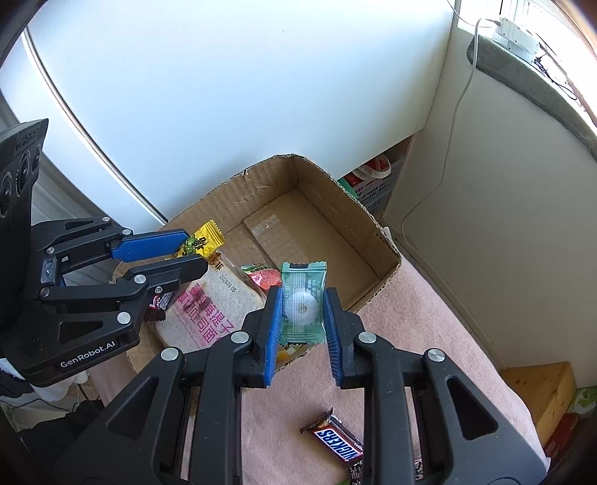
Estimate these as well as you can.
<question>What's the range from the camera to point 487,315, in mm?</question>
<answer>Approx. 591 mm</answer>
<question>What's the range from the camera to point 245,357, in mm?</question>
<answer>Approx. 73 mm</answer>
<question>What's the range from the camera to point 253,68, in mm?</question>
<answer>Approx. 185 mm</answer>
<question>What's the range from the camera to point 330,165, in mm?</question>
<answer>Approx. 407 mm</answer>
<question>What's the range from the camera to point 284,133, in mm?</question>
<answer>Approx. 282 mm</answer>
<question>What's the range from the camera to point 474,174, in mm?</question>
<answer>Approx. 430 mm</answer>
